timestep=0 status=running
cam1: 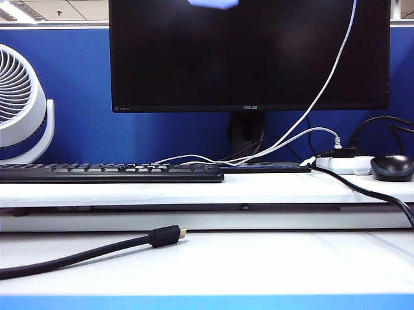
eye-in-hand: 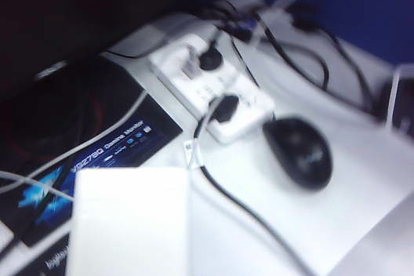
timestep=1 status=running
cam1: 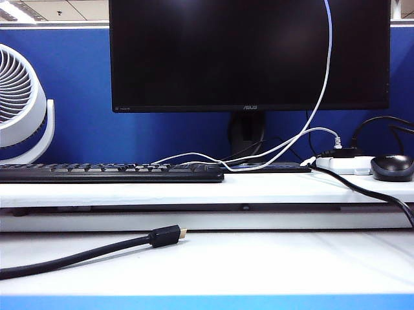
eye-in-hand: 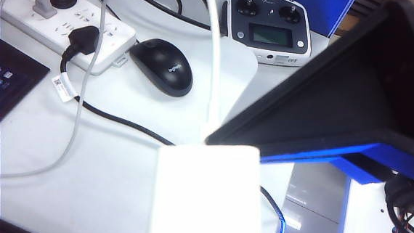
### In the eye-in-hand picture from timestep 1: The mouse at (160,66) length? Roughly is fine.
The overall length of the mouse at (160,66) works out to 10 cm.

